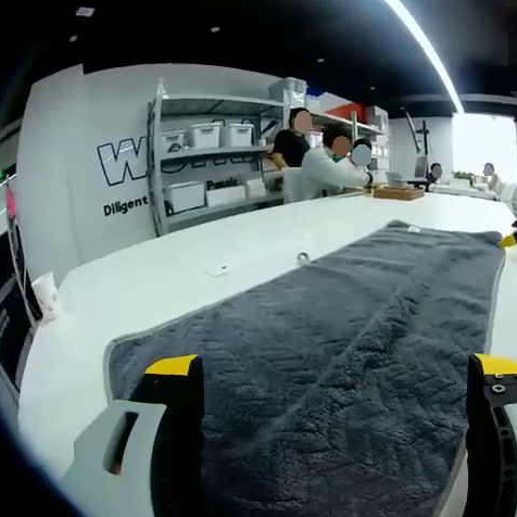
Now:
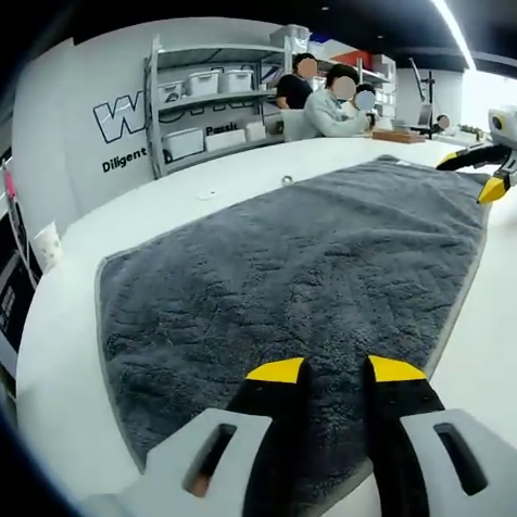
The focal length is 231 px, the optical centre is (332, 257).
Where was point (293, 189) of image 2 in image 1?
[313, 272]
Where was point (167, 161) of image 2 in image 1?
[168, 213]
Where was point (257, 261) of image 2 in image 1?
[294, 372]
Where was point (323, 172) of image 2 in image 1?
[338, 246]
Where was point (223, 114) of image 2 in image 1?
[223, 168]
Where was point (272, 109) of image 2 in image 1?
[270, 165]
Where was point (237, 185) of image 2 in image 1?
[248, 260]
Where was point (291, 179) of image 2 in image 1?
[307, 257]
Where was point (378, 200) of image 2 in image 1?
[402, 283]
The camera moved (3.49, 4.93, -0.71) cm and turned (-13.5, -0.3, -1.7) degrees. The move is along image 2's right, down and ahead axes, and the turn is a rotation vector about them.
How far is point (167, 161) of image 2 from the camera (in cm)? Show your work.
In image 1: (168, 213)
Lens distortion: too large to triangulate
Depth by eye ≈ 167.8 cm
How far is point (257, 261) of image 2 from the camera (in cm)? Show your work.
In image 1: (294, 372)
Lens distortion: too large to triangulate
Depth by eye ≈ 20.6 cm
